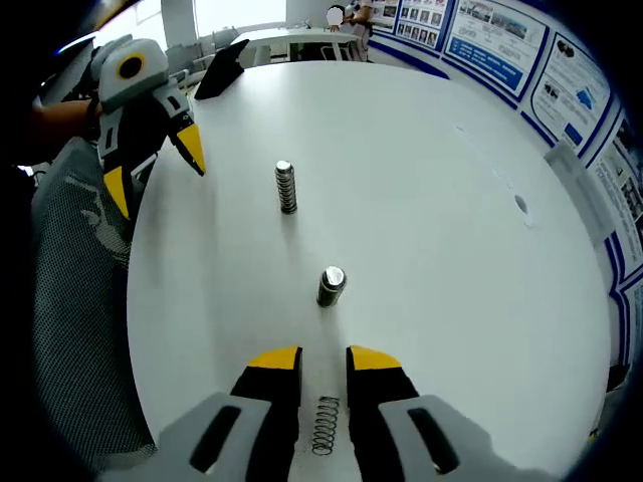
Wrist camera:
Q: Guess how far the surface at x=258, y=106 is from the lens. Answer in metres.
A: Close to 0.310 metres.
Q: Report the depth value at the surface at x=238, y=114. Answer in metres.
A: It's 0.297 metres away.
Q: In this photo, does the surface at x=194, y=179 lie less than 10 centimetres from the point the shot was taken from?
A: No.
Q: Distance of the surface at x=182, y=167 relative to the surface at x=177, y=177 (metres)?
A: I'd say 0.020 metres.
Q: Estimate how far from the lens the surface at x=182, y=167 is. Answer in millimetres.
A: That's 233 millimetres.
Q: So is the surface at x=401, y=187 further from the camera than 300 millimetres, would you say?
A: No.
